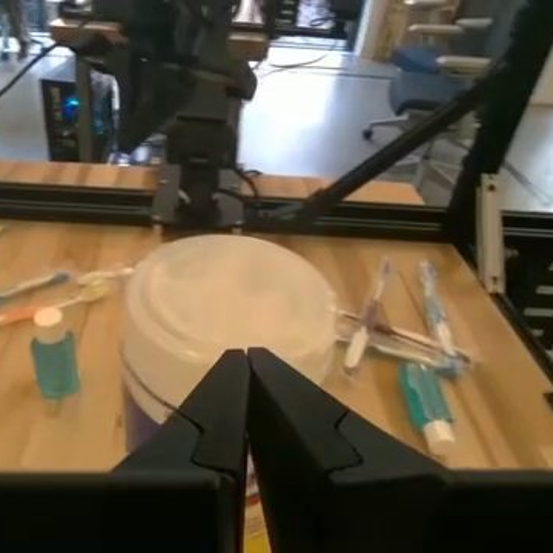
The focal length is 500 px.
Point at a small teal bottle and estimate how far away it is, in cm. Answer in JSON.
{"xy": [52, 344], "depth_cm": 40.1}
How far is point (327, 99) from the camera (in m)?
3.558
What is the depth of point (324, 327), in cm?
22.3
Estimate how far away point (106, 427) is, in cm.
42.3
